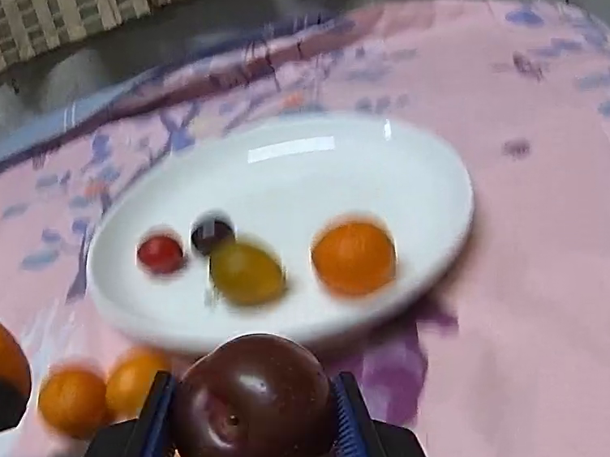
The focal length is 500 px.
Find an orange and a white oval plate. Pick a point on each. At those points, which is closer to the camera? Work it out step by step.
Orange: at (354, 258), depth ≈ 25.2 cm
White oval plate: at (282, 177), depth ≈ 39.5 cm
Comparison: 25.2 < 39.5
Answer: orange
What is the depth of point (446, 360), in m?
0.23
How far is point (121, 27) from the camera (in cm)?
113.7
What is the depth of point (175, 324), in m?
0.29
